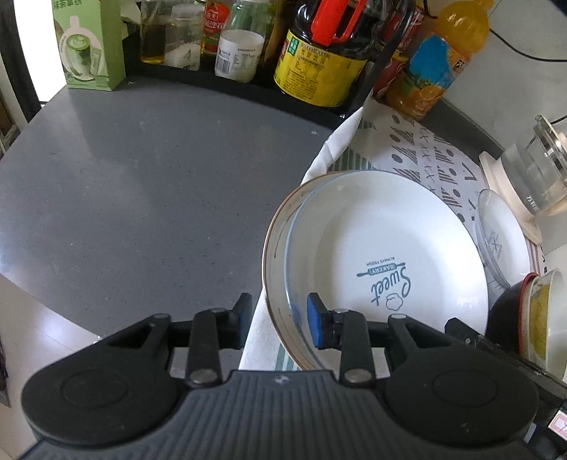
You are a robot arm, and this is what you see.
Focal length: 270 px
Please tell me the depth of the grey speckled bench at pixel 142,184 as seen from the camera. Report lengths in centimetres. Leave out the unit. 22.2
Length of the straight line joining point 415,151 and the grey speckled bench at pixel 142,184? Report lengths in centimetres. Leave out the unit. 36.8
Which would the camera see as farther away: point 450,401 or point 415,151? point 415,151
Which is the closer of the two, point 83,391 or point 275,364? point 83,391
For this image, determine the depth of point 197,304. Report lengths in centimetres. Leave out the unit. 19.5
